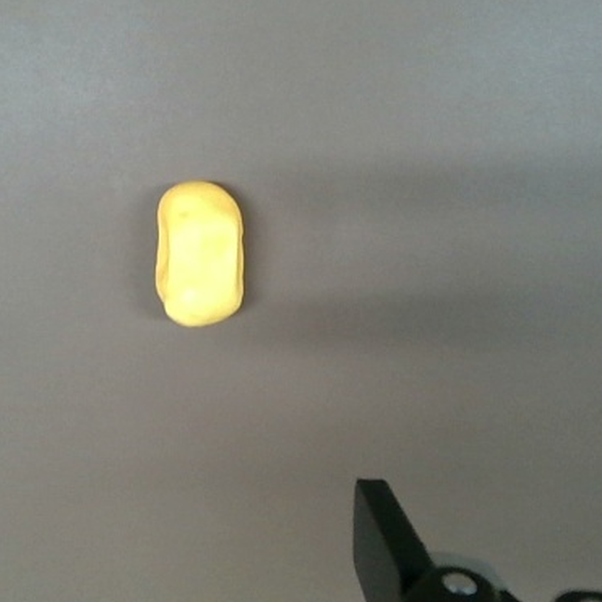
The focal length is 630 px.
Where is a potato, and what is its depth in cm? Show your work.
Pixel: (202, 253)
Edge pixels: (199, 180), (199, 326)
Apparent size = 326 - 180 = 146 px
Physical size ≈ 8.7 cm
Distance = focal length · physical size / apparent size = 630 · 8.7 / 146 = 37.5 cm
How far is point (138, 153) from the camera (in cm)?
41.1
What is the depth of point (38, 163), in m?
0.415
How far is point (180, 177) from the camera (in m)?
0.413
